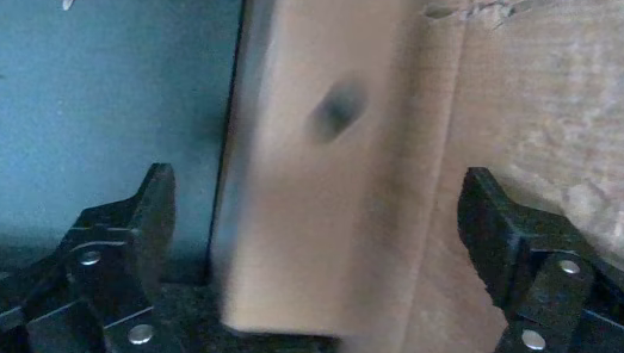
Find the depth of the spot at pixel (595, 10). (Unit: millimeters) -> Maybe 129 mm.
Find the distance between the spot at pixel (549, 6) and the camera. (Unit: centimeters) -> Roughly 14.0 cm.
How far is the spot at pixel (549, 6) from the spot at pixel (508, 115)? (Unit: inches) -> Close to 1.2 in.
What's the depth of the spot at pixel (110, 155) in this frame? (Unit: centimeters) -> Roughly 26.5 cm.
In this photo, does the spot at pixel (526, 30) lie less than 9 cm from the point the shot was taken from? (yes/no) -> No.
